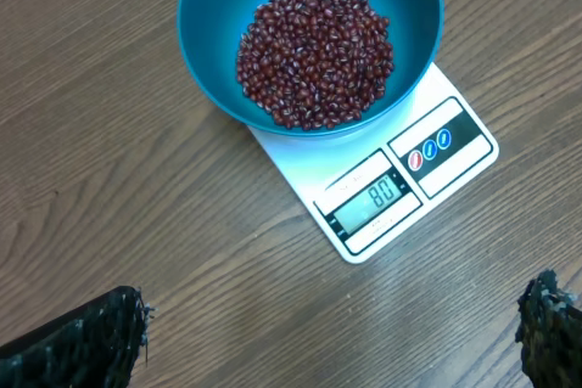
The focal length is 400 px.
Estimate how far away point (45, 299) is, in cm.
31.5
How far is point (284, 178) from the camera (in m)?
0.33
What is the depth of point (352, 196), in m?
0.30
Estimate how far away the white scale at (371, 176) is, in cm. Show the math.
Actual size ≈ 15.0 cm
Opposite edges: (302, 199), (454, 88)
Size in the image = √((454 − 302)² + (199 − 88)²) = 188 px
Depth = focal length × actual size ÷ size in the image = 400 × 15.0 ÷ 188 = 31.9 cm
